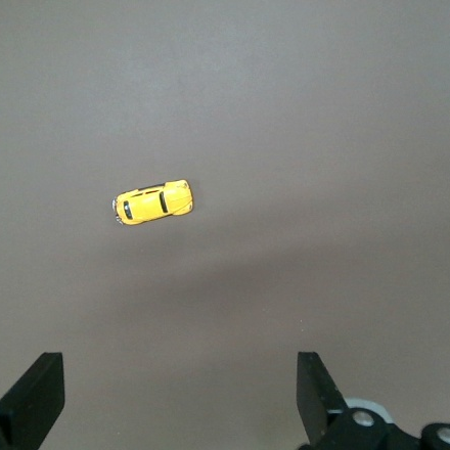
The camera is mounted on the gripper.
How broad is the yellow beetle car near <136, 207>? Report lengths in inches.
1.8 in
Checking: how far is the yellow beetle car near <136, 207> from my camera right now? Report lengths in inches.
21.1 in
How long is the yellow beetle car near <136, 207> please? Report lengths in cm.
10.9 cm
